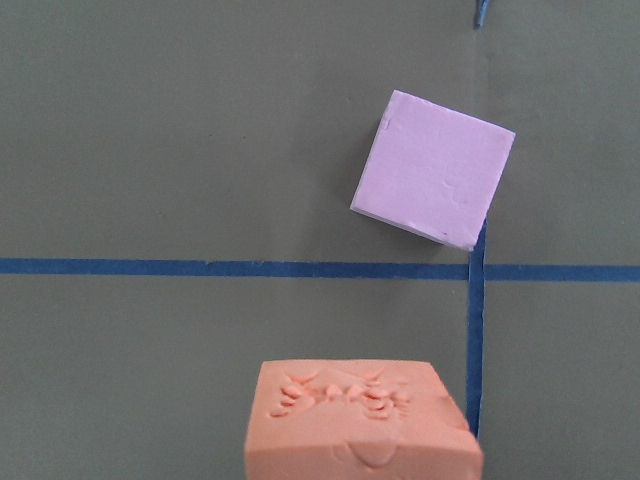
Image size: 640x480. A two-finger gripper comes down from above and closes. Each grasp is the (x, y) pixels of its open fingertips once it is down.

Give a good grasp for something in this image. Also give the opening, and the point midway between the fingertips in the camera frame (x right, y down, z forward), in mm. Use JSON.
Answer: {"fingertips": [[347, 149], [496, 203]], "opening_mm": 86, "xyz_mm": [55, -35, 251]}

